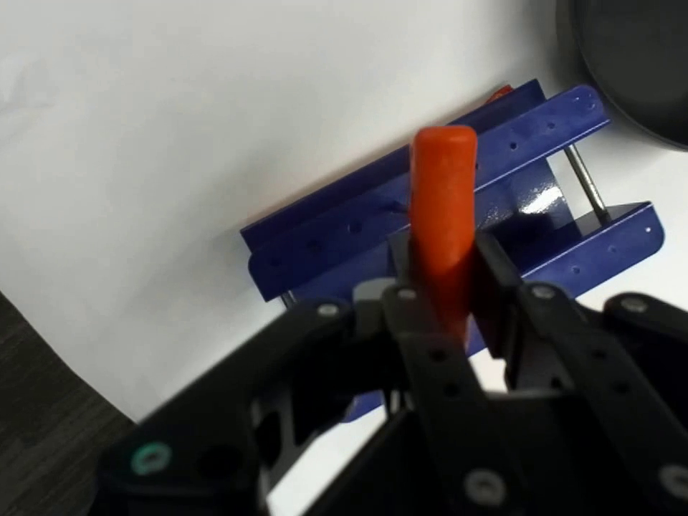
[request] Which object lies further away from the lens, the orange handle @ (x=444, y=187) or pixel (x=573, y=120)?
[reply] pixel (x=573, y=120)
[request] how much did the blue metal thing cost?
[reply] i can't tell its price from a photo.
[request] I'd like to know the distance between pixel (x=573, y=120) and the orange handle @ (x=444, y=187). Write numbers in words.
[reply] six inches
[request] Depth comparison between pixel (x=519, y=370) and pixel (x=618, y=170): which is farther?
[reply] pixel (x=618, y=170)
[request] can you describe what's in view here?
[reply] a black gripper is holding an upright orange stick-like object above a blue metal frame with thin metal rods. the frame sits on a white surface, with part of a dark round object in the top right corner. a bit of dark, wood-like surface shows at the bottom left.
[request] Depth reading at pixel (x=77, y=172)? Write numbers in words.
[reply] twelve inches
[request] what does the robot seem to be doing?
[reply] picking up or placing the gripped object
